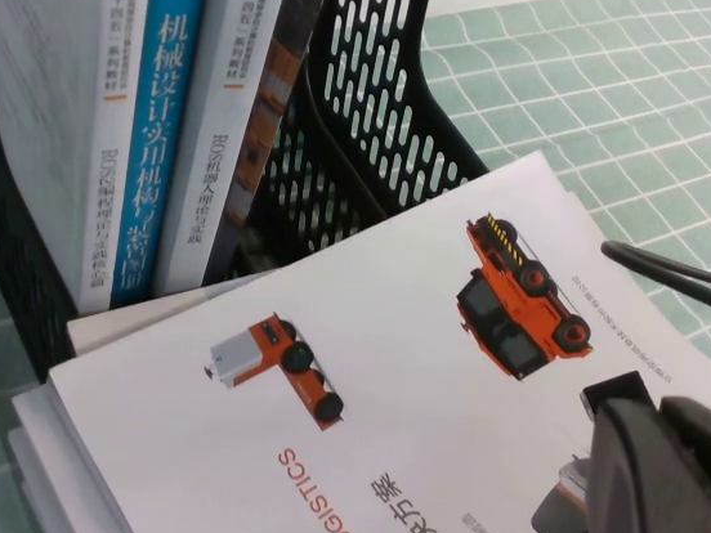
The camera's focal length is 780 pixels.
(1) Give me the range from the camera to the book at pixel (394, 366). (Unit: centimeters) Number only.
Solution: 34.5
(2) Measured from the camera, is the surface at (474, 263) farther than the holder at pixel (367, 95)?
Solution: No.
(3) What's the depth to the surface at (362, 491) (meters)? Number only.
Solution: 0.310
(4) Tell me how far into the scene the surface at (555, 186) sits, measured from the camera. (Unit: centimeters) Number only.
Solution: 43.7
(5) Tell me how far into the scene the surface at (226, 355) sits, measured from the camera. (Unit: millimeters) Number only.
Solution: 322
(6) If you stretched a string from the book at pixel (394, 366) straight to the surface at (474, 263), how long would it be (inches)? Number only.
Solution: 3.0
